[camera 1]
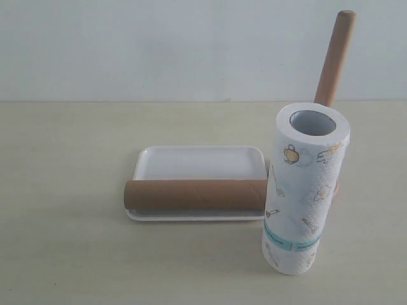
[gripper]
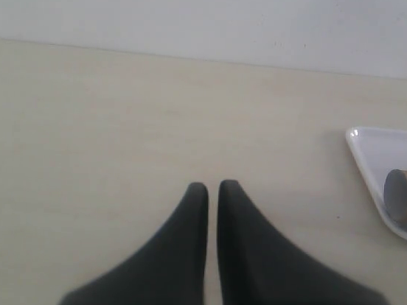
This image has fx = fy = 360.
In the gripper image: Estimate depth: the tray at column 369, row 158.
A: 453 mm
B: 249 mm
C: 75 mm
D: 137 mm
A
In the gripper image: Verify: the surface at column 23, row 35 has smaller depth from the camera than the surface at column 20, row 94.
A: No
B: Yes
A
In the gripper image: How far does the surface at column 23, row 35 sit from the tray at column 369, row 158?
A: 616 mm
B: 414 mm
A
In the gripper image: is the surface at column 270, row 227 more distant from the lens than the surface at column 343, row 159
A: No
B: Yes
A
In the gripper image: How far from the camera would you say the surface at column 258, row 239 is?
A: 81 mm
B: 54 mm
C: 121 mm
A
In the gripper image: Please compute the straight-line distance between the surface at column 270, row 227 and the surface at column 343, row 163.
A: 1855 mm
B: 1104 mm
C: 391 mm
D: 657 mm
C
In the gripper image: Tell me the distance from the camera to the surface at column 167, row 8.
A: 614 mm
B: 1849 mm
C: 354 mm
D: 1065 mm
A
